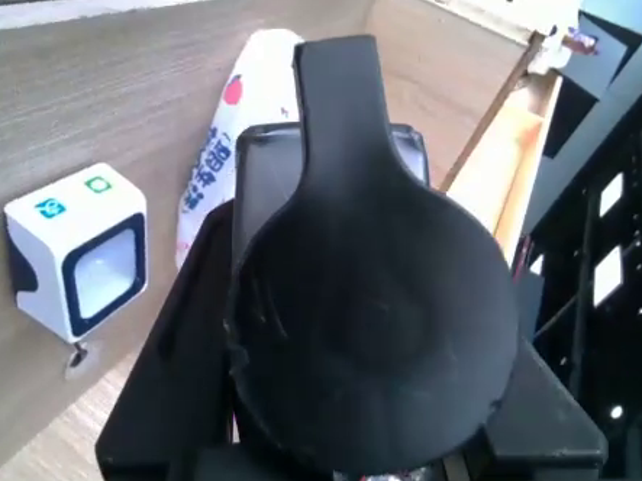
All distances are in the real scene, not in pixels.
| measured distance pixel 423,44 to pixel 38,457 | 77.9 centimetres |
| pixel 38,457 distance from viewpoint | 49.4 centimetres |
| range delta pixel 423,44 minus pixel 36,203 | 44.9 centimetres |
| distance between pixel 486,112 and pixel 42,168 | 65.7 centimetres |
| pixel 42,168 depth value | 32.5 centimetres |
